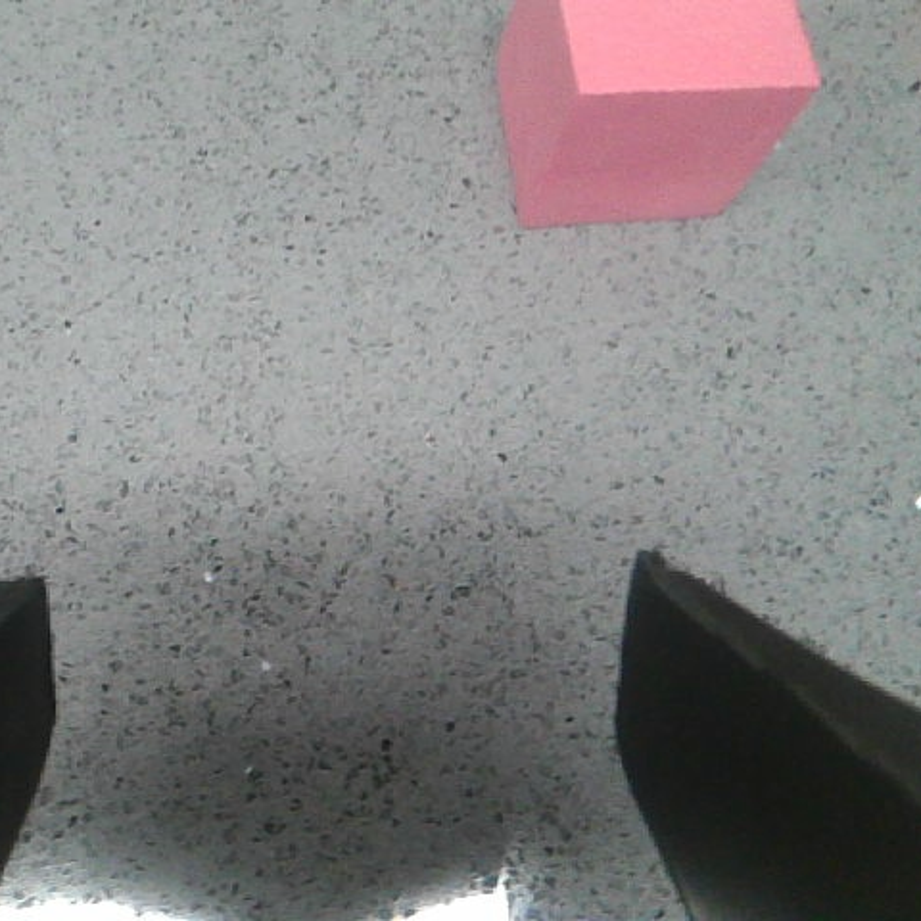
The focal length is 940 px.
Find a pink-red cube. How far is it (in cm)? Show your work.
Location: (645, 106)
Edge pixels: (503, 113), (799, 113)
Size in pixels = 799 - 503 = 296 px
Real size: about 7.8 cm
Distance = focal length * real size / size in pixels = 940 * 7.8 / 296 = 24.8 cm
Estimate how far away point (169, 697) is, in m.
0.225
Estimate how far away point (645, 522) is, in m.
0.244
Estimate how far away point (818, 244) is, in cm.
27.5
